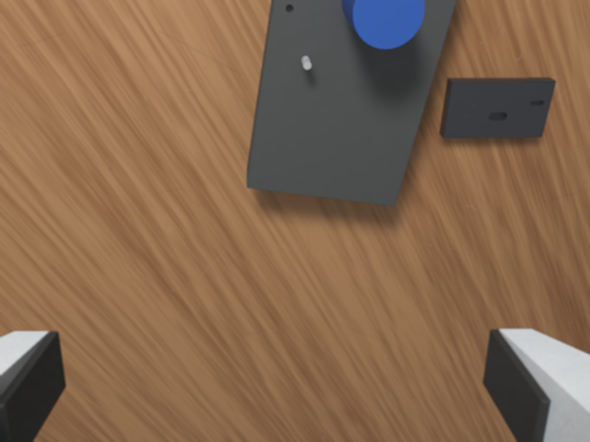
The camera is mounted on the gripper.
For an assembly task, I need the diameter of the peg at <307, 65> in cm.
0.6
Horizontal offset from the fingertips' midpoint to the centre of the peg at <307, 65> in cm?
3.3
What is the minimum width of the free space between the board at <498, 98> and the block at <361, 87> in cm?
2.6
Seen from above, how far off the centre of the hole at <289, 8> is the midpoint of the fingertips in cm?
4.2
